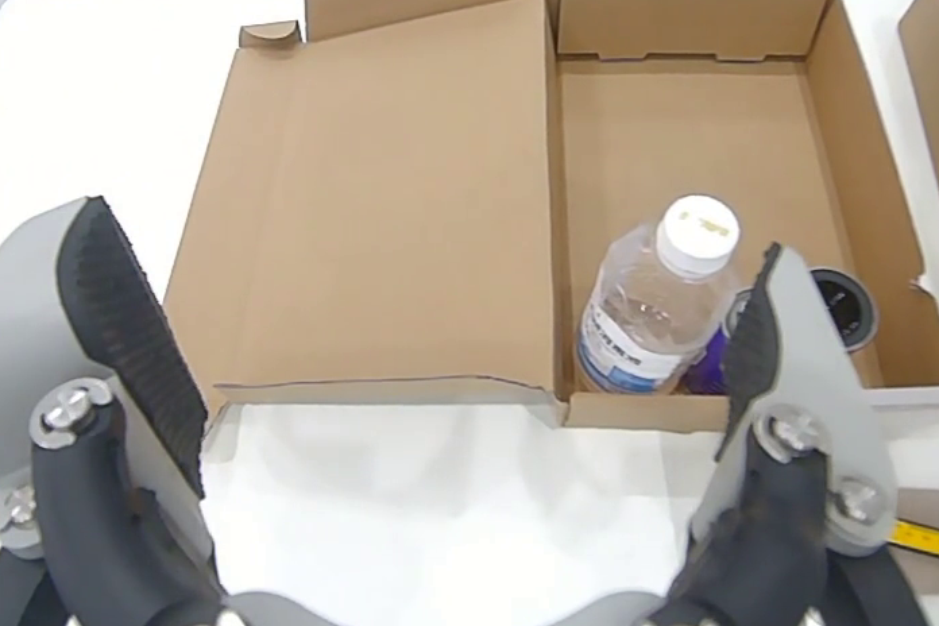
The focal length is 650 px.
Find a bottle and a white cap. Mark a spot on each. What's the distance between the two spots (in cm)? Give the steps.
Bottle: pixel (664, 286), depth ≈ 28.4 cm
White cap: pixel (700, 232), depth ≈ 26.1 cm
Offset across the image ≈ 2.5 cm
Depth offset = 28.4 − 26.1 = 2.3 cm
Distance = √(offset across the image² + depth offset²) = √(2.5² + 2.3²) = 3.4 cm
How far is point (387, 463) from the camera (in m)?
0.40
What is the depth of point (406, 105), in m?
0.48
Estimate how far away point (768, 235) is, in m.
0.45
